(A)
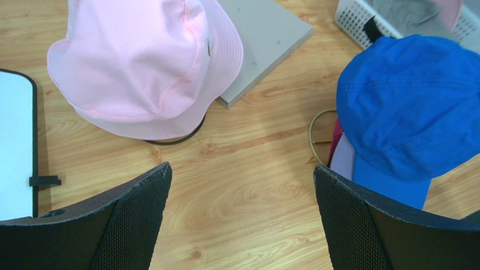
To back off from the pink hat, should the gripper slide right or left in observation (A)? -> right
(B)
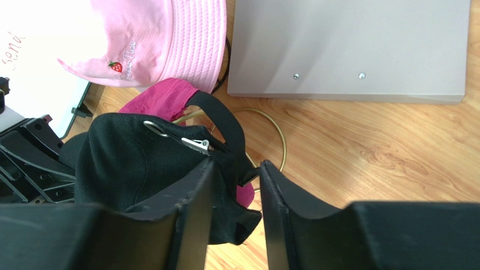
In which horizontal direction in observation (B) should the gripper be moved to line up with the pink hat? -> left
